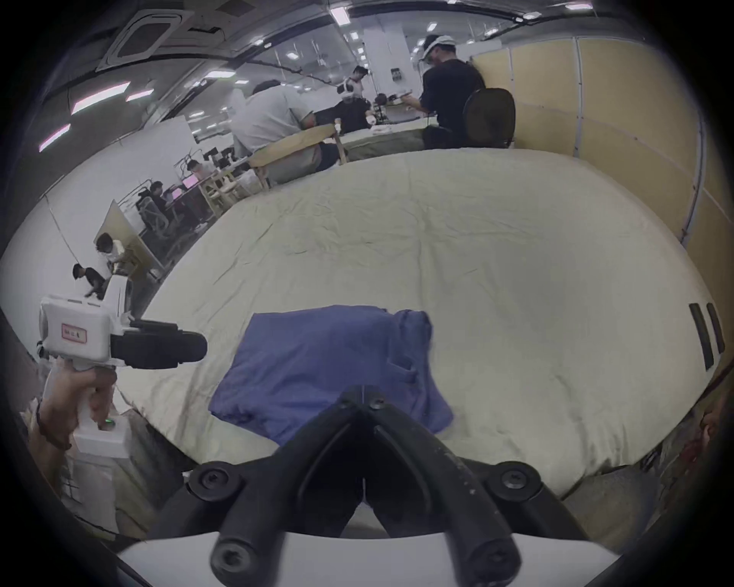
### how about the surface at (359,353), is it farther than 10 centimeters from the camera
A: Yes
B: No
A

### Would you say the surface at (332,154) sits under 200 centimeters away from the camera?
A: Yes
B: No
A

### The surface at (195,273) — depth?
A: 568.8 centimeters
B: 265.3 centimeters
C: 123.8 centimeters
D: 57.7 centimeters
D

### Which one's further back, the surface at (204,264) or the surface at (450,154)?
A: the surface at (450,154)
B: the surface at (204,264)
A

